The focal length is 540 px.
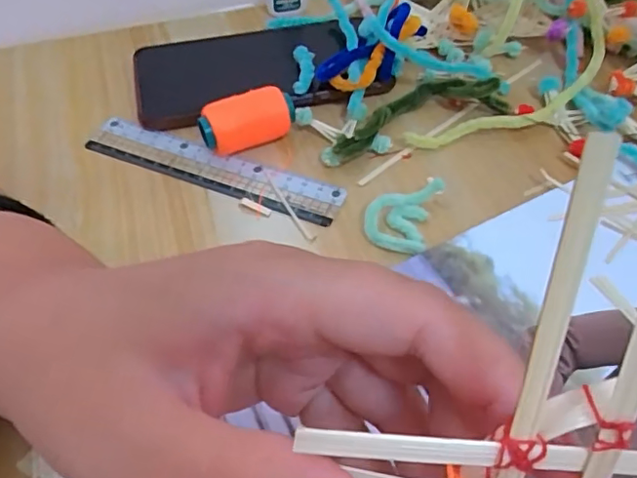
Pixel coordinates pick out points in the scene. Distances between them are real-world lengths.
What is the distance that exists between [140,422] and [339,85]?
0.27 meters

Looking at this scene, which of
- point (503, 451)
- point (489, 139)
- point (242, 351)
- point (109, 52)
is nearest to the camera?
point (503, 451)

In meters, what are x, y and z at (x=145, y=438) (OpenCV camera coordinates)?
(-0.033, 0.038, 0.106)

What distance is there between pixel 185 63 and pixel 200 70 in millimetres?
11

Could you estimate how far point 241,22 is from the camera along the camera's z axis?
0.41 metres

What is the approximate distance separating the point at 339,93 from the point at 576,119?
0.505ft

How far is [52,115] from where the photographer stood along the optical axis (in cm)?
35.3

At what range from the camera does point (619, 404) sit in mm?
89

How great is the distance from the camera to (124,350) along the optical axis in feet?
0.39

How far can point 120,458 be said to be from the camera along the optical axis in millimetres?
108

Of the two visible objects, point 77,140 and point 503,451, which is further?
point 77,140

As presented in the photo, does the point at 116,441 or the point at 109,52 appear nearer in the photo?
the point at 116,441

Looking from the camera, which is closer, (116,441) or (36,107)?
(116,441)

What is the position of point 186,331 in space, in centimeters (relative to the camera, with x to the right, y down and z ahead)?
(-2.9, 2.0, 12.0)

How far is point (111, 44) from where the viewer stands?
390mm

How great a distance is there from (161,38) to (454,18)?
21.0 centimetres

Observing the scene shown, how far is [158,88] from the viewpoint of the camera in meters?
0.36

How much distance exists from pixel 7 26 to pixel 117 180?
0.672 feet

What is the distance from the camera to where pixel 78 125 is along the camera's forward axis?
34.6cm

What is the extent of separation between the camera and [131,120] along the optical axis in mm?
346

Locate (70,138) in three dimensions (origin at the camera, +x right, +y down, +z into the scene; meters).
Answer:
(-0.151, -0.062, 0.341)

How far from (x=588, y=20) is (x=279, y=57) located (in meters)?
0.22

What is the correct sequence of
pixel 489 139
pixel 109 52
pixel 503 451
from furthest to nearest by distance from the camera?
1. pixel 109 52
2. pixel 489 139
3. pixel 503 451
